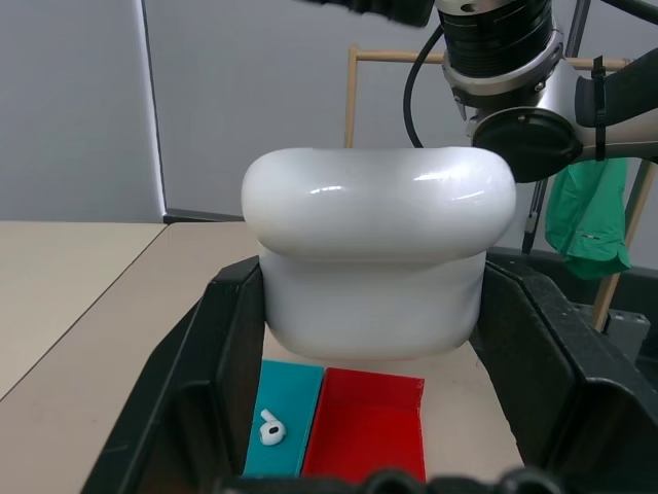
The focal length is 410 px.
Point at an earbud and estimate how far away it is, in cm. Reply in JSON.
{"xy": [272, 431], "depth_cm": 28.1}
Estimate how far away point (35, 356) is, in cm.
36.0
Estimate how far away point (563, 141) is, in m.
0.269
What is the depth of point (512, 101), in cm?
25.6
